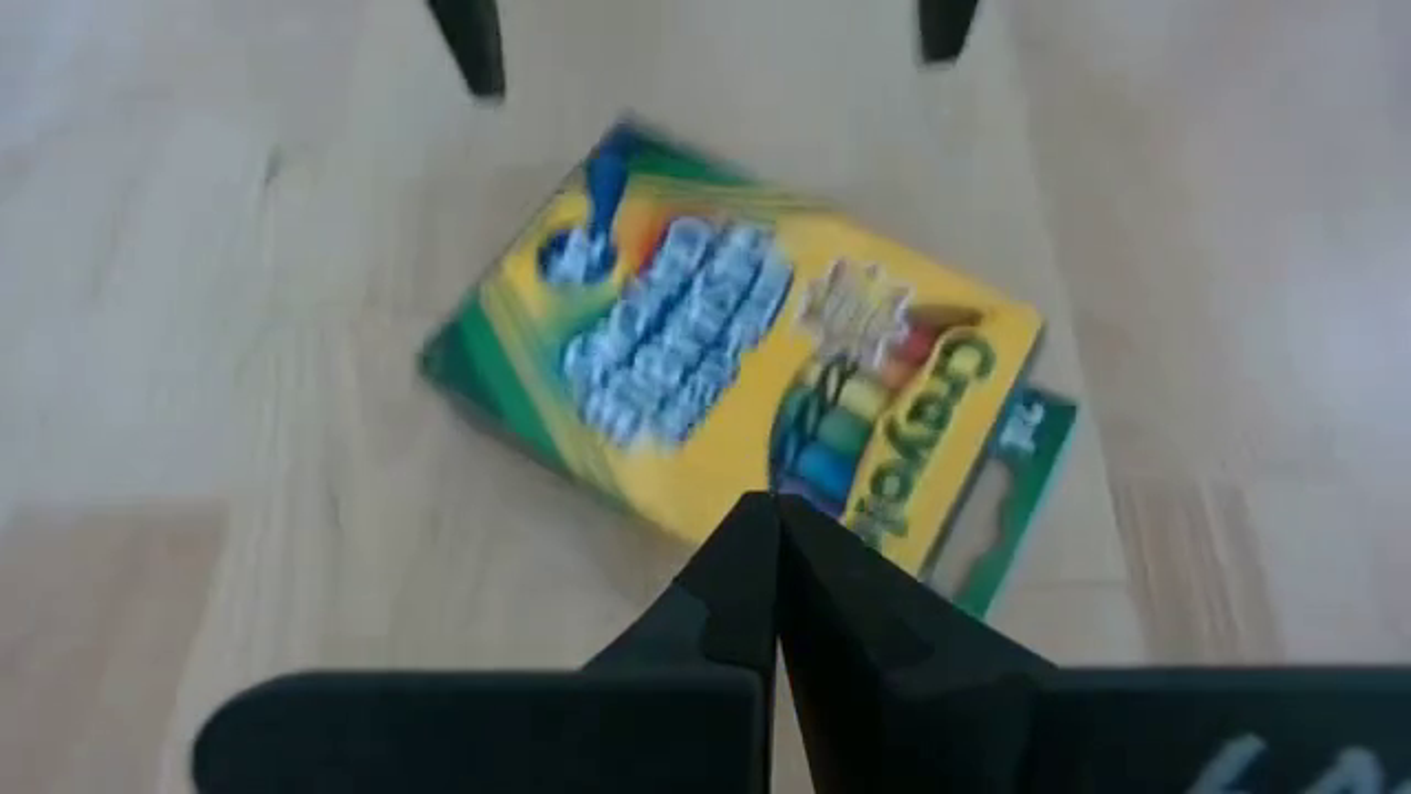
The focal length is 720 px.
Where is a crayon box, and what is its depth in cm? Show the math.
Location: (739, 378)
Endpoints: (505, 251), (1034, 510)
Span in the image = sqrt((1034 - 505)^2 + (510 - 251)^2) = 589 px
Real span: about 12.2 cm
Distance = focal length * real span / span in the image = 720 * 12.2 / 589 = 14.9 cm
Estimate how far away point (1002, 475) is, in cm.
14.9
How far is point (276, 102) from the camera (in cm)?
19.9
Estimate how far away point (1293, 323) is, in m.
0.159
